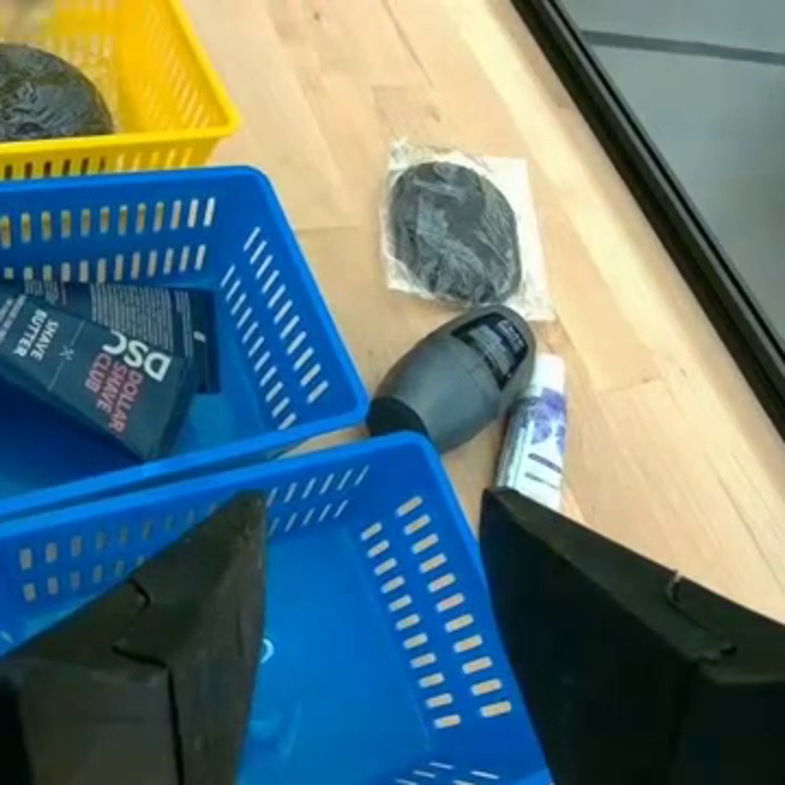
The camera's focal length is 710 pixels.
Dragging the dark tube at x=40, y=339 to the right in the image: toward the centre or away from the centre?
Toward the centre.

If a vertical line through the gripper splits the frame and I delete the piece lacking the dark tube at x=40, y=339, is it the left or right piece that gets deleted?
Right.

